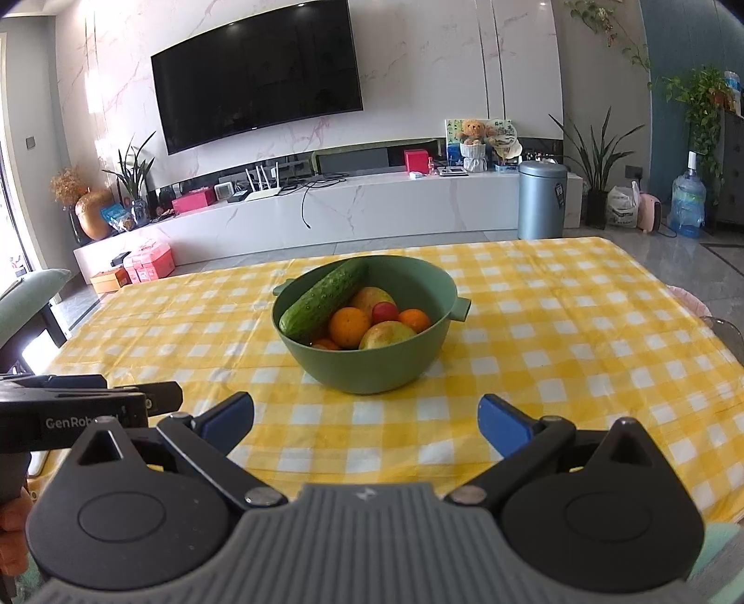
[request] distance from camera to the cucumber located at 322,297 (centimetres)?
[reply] 36.1 cm.
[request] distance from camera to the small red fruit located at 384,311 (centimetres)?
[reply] 37.1 cm.
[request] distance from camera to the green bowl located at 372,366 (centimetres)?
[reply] 29.8 cm.
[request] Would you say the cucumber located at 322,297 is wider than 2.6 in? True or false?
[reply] False.
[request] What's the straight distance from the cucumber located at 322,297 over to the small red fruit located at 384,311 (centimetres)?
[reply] 6.7 cm.
